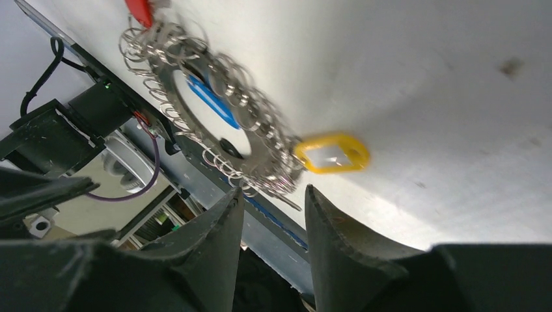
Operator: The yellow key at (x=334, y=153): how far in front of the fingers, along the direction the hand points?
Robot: 1.1 cm.
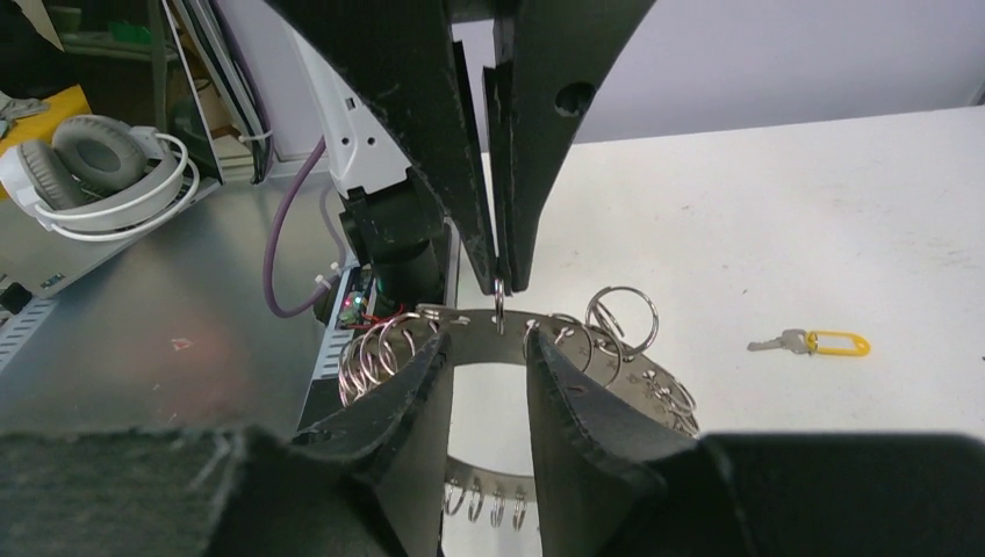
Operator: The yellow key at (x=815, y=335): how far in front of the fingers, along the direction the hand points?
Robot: 14.7 cm.
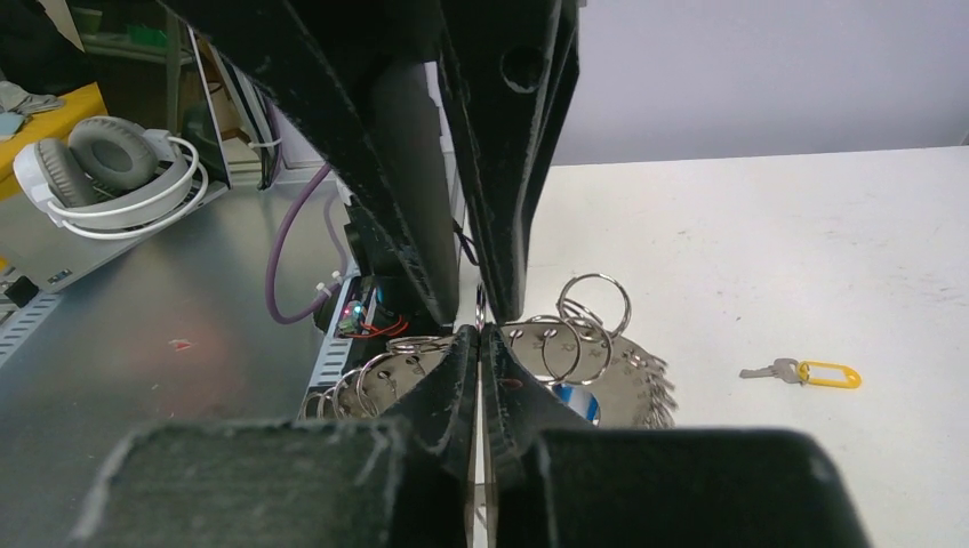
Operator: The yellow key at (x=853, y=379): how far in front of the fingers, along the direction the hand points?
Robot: 11.2 cm.
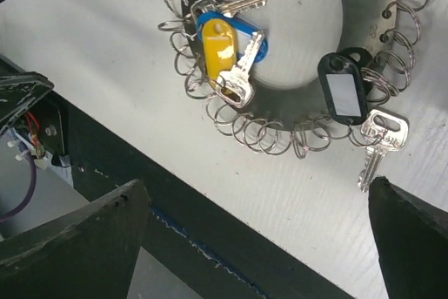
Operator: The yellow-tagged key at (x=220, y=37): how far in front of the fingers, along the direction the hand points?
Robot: 11.2 cm.
